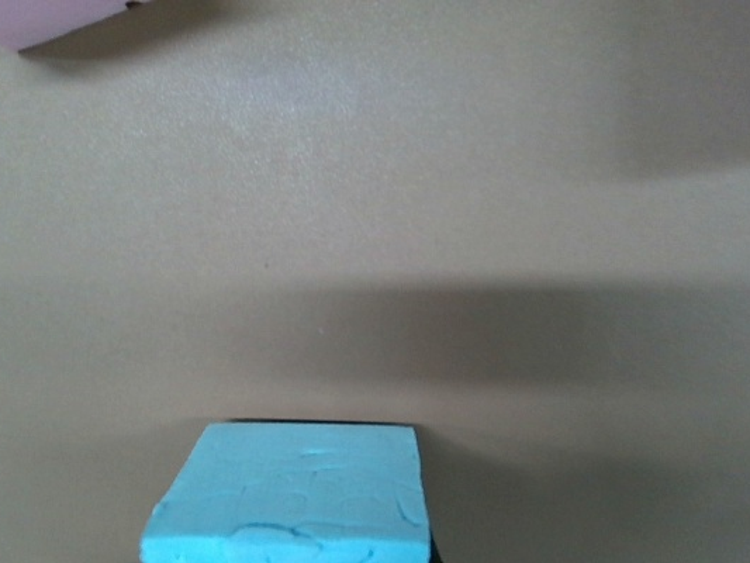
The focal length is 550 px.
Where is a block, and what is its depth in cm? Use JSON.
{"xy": [287, 538], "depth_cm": 11.3}
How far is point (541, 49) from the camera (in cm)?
15.3
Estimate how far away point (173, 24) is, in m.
0.16
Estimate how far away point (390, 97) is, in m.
0.16
